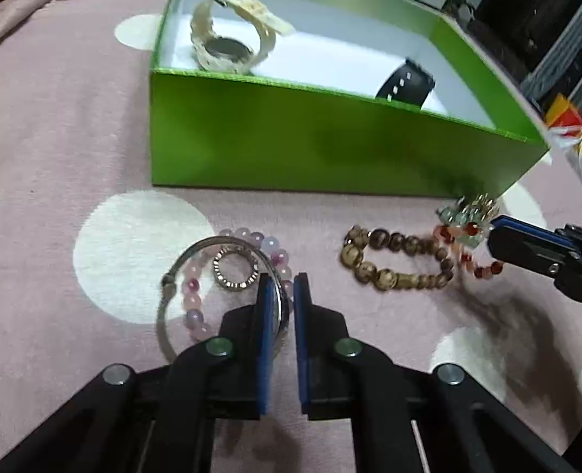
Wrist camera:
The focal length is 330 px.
I need to know which of point x=407, y=213 and point x=161, y=102 is farther from the camera. -> It's point x=407, y=213.
how far away is point x=407, y=213 from point x=104, y=119
In inches, please. No need to be exact. -> Looks like 8 in.
Straight-line distance, point x=401, y=332 to point x=554, y=89 (inches)? No need to be exact. -> Looks like 94 in.
Which of the two, point x=422, y=326 or point x=529, y=31, is further from the camera? -> That would be point x=529, y=31.
Point x=554, y=89 and point x=401, y=332: which of them is farther from the lens? -> Point x=554, y=89 is further away.
